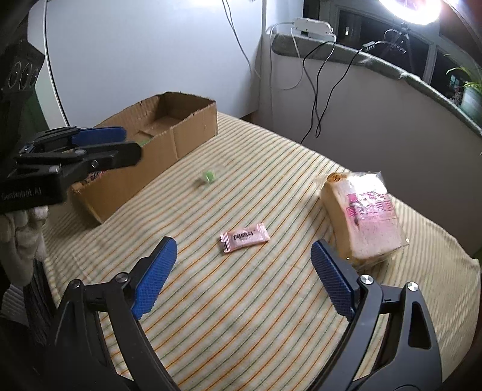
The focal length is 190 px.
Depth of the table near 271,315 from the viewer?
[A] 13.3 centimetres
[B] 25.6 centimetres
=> A
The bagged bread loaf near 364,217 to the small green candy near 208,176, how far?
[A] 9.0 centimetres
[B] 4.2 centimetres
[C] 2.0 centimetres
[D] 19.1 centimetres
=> D
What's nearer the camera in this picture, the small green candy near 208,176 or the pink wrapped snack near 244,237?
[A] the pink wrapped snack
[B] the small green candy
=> A
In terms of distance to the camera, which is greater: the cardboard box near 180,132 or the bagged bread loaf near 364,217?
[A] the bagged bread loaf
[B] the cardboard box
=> B
